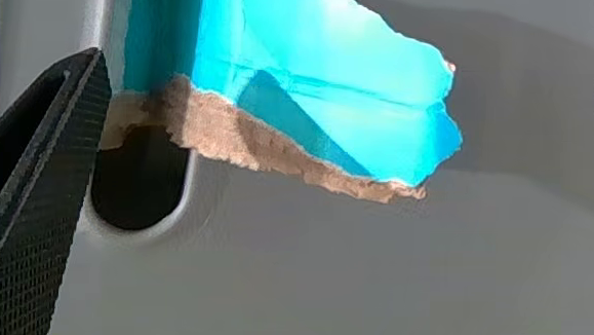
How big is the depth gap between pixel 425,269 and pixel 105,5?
Roughly 6.5 cm.
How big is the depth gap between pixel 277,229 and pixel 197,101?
Roughly 3.3 cm.
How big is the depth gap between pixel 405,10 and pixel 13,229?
Roughly 10.2 cm.
